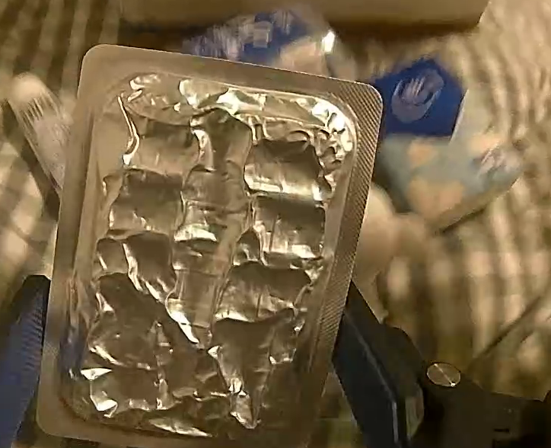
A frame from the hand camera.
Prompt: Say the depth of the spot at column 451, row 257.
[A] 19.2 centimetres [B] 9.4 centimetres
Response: A

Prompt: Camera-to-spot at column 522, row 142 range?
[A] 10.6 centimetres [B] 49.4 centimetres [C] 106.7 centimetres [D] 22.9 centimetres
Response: D

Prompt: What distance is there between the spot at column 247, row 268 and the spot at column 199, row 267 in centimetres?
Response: 1.1 centimetres.

